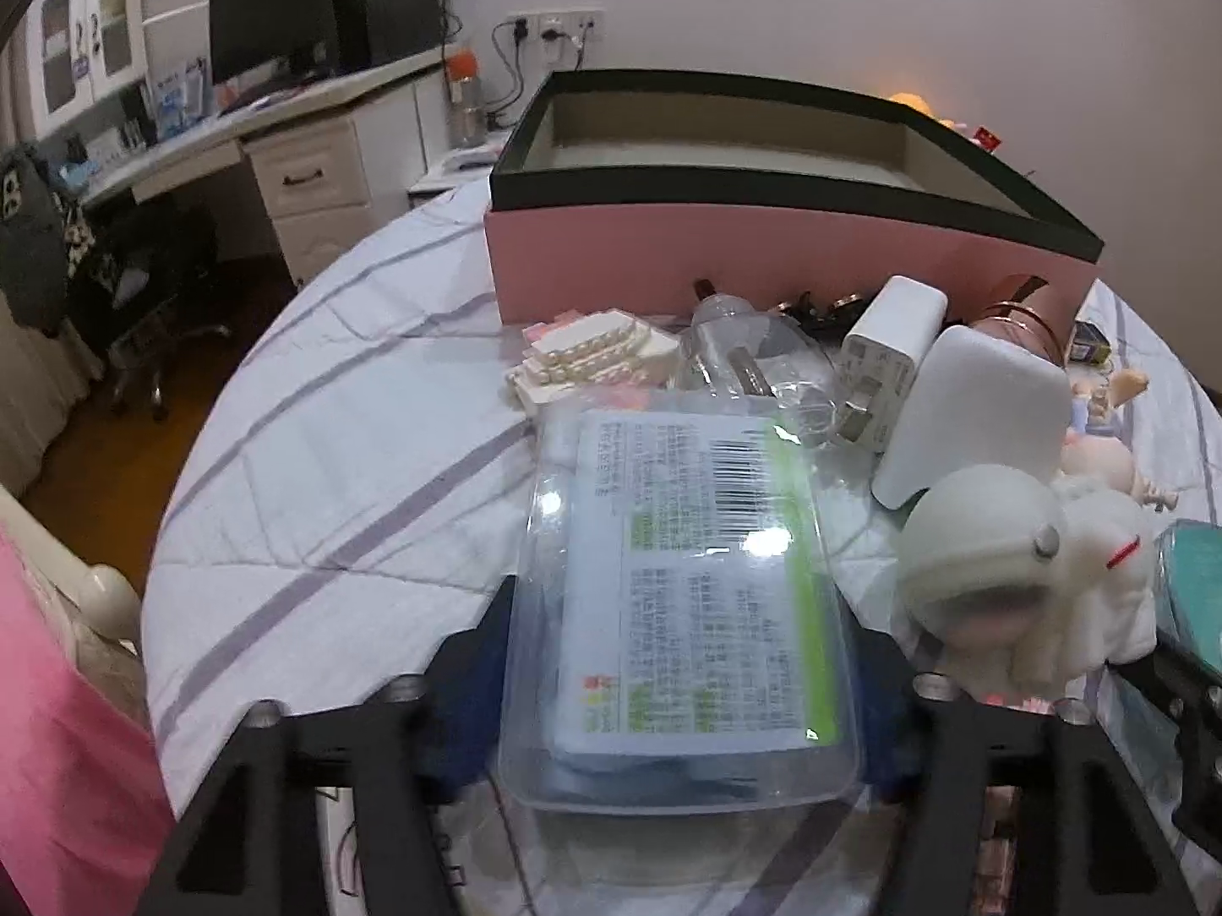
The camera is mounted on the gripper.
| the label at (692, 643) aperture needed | 5 centimeters |
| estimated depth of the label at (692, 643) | 8 centimeters |
